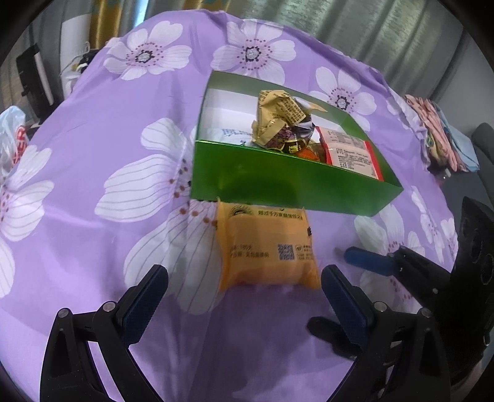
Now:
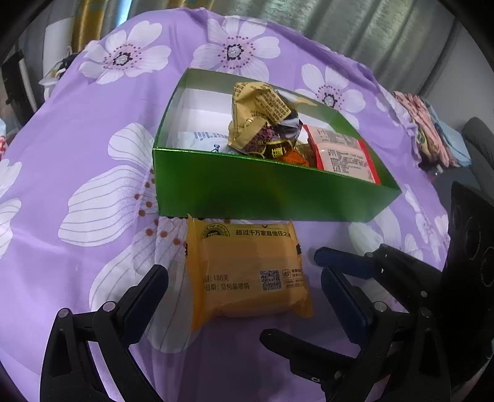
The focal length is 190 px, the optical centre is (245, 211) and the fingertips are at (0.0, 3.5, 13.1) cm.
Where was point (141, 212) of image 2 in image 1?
[176, 194]
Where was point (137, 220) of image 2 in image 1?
[172, 200]
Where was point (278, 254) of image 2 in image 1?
[292, 232]
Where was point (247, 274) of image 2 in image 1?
[267, 246]
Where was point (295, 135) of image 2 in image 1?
[308, 135]
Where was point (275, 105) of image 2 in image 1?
[293, 110]
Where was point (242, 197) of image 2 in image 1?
[264, 185]
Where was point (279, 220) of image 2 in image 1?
[293, 206]
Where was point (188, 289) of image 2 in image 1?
[216, 257]
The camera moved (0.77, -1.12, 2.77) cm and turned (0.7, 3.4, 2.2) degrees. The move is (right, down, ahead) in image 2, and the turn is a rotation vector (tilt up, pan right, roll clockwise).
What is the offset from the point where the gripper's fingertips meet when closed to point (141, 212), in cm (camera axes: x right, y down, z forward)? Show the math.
Match in image 1: (176, 194)
Lens distortion: too large to triangulate
Depth by eye ≈ 13.3 cm
Right of the camera ≈ -8.1 cm
Down from the camera ≈ 0.1 cm
Offset = (right, down, depth) - fingertips = (-8.1, 0.1, 13.3) - (0.0, 3.5, 13.1) = (-8.1, -3.4, 0.2) cm
Would the fingertips close on that exact spot? no
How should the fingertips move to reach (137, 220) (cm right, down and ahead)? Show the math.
Match in image 1: (172, 200)
Lens distortion: too large to triangulate
Depth by eye ≈ 12.9 cm
Right of the camera ≈ -8.2 cm
Down from the camera ≈ 0.7 cm
Offset = (right, down, depth) - fingertips = (-8.2, 0.7, 12.9) - (0.0, 3.5, 13.1) = (-8.2, -2.8, -0.2) cm
Would the fingertips close on that exact spot? no
